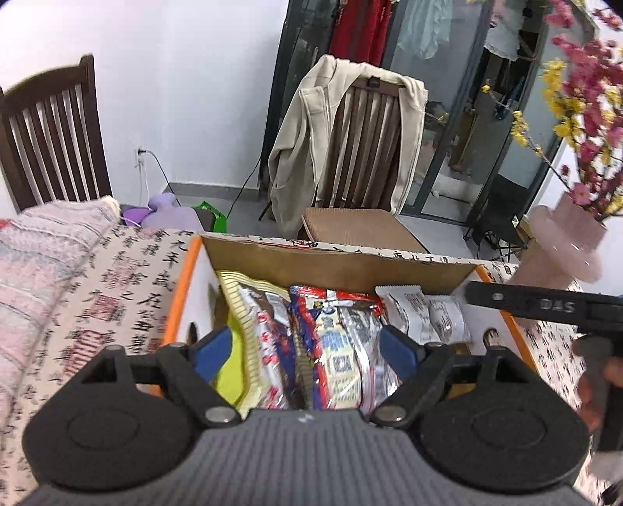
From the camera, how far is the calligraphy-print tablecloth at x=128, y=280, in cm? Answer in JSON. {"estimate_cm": 28.1}
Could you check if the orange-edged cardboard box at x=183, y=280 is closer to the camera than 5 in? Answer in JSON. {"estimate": false}
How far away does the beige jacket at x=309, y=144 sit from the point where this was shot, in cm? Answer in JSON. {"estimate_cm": 89.1}
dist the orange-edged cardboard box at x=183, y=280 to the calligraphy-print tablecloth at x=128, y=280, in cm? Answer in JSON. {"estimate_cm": 12.4}
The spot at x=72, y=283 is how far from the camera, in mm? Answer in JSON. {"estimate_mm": 254}
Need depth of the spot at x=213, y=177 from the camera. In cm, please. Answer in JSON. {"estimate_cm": 155.9}
